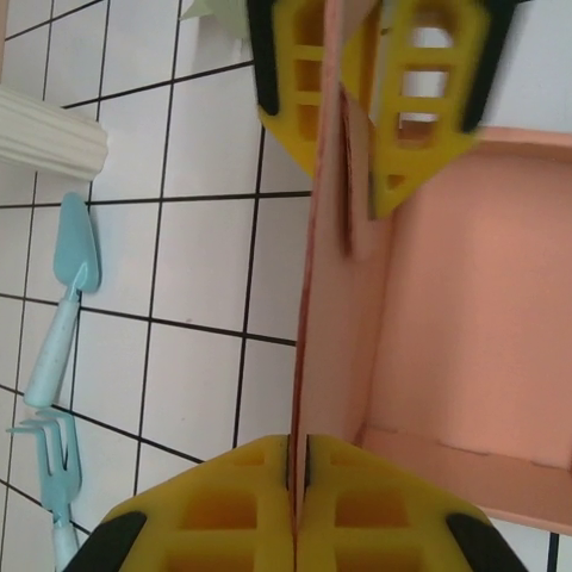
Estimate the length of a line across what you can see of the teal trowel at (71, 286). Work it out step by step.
Real size ≈ 18.5 cm
Endpoints: (48, 406), (86, 210)
Size in pixels = √((86 − 48)² + (406 − 210)²) = 200 px
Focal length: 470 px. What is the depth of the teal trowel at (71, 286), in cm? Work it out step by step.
Depth = focal length × real size / size in pixels = 470 × 18.5 / 200 = 43.5 cm
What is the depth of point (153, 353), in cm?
38.6
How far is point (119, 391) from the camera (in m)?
0.407
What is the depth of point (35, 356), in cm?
48.2
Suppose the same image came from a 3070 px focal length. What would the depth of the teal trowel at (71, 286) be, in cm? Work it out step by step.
Depth = focal length × real size / size in pixels = 3070 × 18.5 / 200 = 284.0 cm
